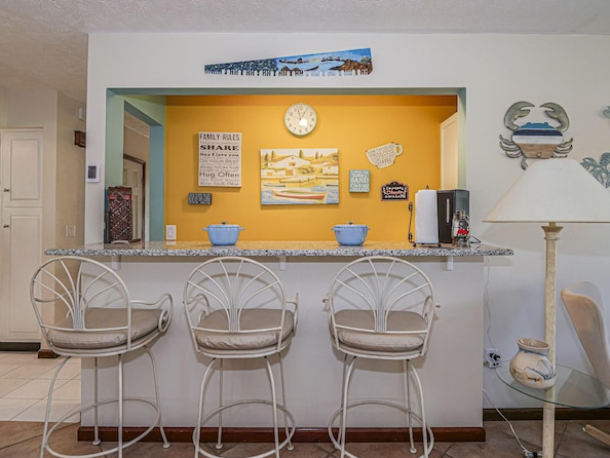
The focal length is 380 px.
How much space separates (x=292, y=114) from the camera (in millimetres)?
3427

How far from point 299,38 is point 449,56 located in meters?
0.98

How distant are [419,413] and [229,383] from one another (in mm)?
1092

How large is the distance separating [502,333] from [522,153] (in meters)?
1.18

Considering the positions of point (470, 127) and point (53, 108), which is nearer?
point (470, 127)

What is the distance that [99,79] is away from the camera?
2.42 meters

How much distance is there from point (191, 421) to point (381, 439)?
1081 millimetres

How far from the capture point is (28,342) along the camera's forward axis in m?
3.70

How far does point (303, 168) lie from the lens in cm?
341

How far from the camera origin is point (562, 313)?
247cm

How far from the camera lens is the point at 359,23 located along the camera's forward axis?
7.51 ft

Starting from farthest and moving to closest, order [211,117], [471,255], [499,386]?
[211,117] → [499,386] → [471,255]

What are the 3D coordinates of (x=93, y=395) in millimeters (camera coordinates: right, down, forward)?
(-1211, 958, 2195)

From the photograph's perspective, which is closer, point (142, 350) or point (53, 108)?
point (142, 350)

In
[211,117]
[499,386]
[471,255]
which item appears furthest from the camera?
[211,117]

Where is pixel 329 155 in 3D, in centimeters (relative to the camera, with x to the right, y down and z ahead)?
(22, -67, 340)

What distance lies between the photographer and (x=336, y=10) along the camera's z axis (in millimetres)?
2153

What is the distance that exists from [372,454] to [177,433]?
108 centimetres

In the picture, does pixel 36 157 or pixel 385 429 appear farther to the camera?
pixel 36 157

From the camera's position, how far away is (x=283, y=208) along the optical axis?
3.48m

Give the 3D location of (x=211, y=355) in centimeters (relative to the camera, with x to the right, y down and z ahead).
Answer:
(-41, 56, 168)

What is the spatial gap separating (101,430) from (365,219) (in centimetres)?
247

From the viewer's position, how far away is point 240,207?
347 cm
